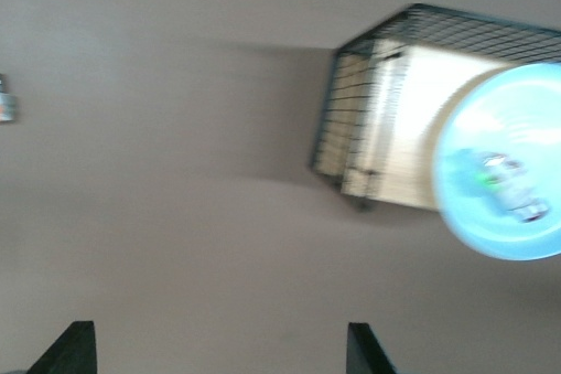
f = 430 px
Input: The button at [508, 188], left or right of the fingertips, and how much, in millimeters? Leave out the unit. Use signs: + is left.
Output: -245
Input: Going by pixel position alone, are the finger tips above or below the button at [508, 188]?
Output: below
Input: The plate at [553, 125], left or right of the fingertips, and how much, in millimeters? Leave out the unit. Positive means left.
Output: -303
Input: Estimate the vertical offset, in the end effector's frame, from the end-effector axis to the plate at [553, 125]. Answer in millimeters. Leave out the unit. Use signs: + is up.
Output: 97
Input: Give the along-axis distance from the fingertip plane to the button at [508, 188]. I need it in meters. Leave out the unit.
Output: 0.223
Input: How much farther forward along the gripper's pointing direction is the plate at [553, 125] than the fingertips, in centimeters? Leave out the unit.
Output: 25.1
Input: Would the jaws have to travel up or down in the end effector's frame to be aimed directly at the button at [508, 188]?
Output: up
